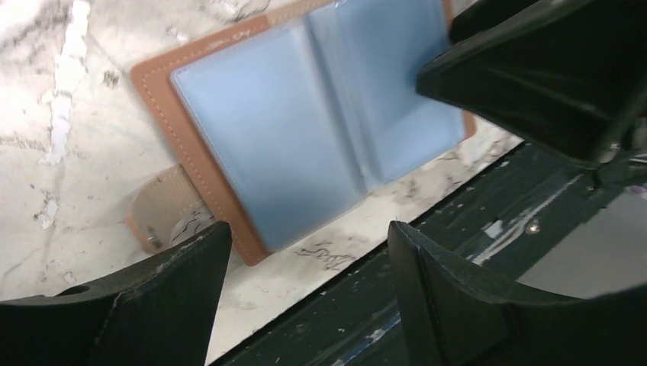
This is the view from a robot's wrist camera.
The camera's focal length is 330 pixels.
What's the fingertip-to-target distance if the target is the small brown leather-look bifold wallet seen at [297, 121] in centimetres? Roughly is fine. 5 cm
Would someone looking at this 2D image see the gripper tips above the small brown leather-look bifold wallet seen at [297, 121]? no
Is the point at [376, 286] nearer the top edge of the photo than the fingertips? no
